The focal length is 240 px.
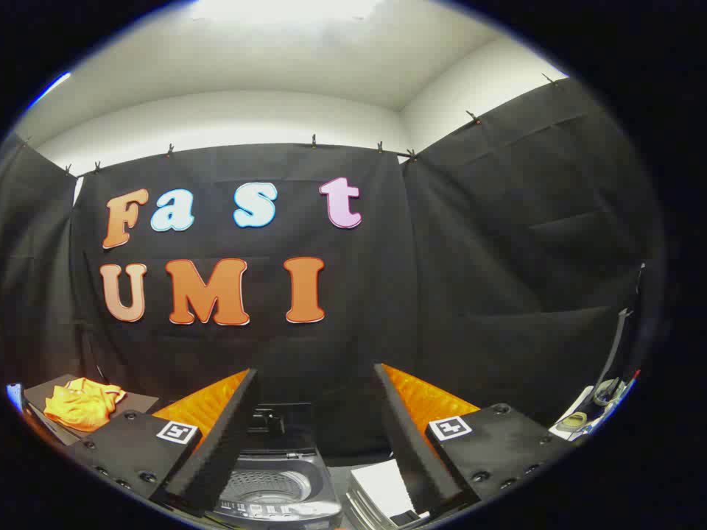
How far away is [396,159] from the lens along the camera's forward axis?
127.6 centimetres

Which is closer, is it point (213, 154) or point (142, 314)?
point (142, 314)

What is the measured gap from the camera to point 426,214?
1.15m

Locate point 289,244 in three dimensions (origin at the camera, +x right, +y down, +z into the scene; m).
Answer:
(-0.282, -0.104, 1.017)

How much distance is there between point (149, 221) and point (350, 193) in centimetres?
102.1

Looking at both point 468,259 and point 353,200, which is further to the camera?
point 353,200

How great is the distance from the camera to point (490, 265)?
0.88 metres

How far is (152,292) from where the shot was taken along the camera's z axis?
2.539 feet

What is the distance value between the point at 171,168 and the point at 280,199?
659 millimetres

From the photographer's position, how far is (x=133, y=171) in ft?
2.51

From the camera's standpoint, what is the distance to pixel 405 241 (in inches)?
46.03

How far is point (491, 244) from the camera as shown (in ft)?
2.86

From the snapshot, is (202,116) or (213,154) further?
(202,116)

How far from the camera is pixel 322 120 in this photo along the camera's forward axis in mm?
1603

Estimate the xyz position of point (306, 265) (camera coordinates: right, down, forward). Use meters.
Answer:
(-0.204, 0.002, 1.030)

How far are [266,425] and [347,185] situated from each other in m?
1.20

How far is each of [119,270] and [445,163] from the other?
172.5 cm
